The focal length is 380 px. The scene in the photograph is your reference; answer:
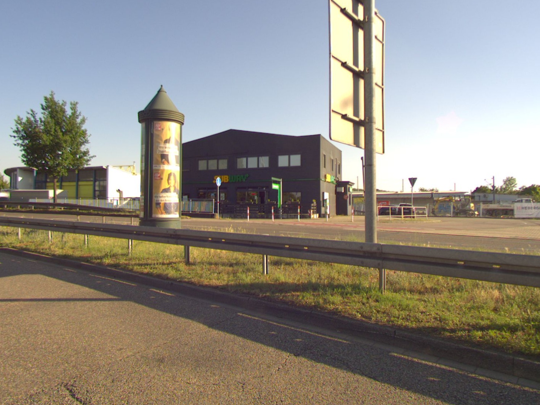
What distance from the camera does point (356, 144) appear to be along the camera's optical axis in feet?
24.8

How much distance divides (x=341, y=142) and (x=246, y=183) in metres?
30.0

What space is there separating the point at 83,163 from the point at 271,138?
57.7 ft

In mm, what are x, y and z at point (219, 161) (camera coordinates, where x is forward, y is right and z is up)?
(37952, -5080, 4083)

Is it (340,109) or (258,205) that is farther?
(258,205)

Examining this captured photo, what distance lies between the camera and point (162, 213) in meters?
13.3

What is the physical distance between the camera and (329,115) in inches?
264

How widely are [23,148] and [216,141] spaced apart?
17181 mm

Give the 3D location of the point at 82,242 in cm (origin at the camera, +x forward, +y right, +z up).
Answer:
(971, -490, -103)

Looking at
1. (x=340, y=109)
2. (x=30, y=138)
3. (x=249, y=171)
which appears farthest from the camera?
(x=249, y=171)

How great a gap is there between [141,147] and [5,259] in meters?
5.75

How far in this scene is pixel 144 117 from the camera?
522 inches

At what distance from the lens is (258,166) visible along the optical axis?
3646 centimetres

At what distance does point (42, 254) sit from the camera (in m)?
9.28

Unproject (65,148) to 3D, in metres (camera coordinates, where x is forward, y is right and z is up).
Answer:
(30.62, -16.99, 4.41)

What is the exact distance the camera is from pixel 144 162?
43.6 feet

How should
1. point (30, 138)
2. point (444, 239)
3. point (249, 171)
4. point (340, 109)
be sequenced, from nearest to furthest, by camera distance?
point (340, 109) < point (444, 239) < point (30, 138) < point (249, 171)

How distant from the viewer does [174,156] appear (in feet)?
44.9

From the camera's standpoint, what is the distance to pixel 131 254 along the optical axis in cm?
855

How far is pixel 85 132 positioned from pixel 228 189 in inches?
552

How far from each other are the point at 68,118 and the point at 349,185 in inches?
1102

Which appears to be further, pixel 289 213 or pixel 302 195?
pixel 302 195

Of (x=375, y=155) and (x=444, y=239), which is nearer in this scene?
(x=375, y=155)
